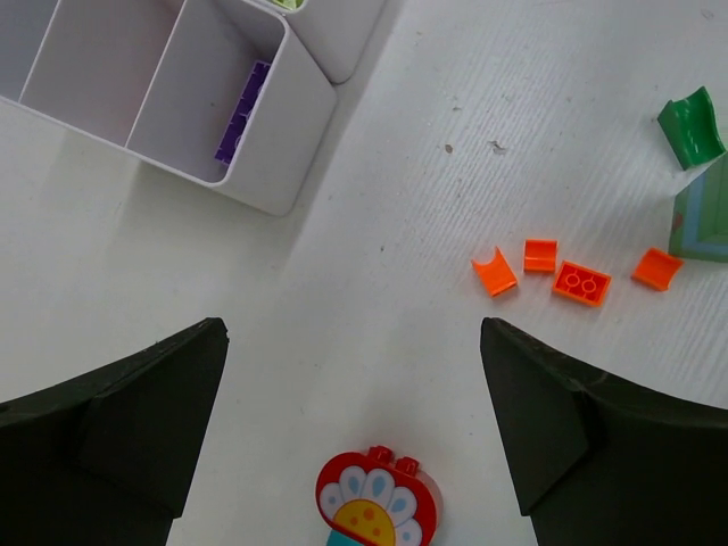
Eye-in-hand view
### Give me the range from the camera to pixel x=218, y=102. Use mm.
Roughly 257mm from the viewpoint.

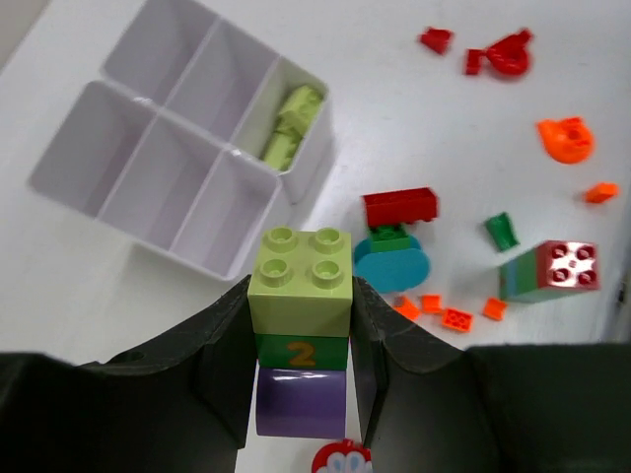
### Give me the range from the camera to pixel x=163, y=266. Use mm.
Roughly 380mm from the viewpoint.

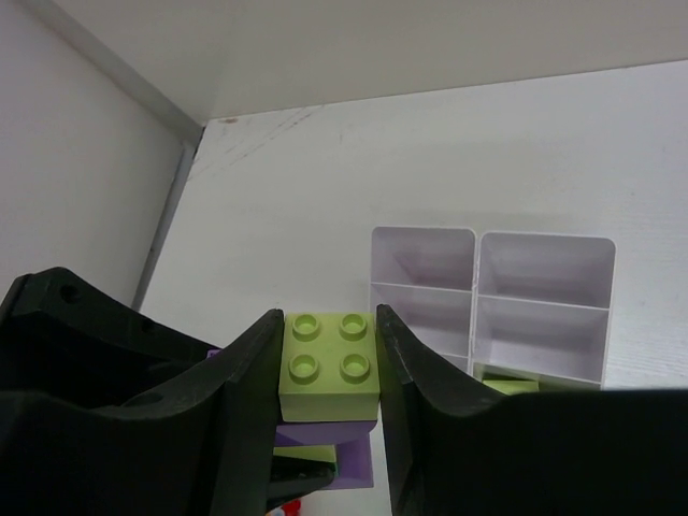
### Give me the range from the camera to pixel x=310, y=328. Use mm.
Roughly 141mm from the viewpoint.

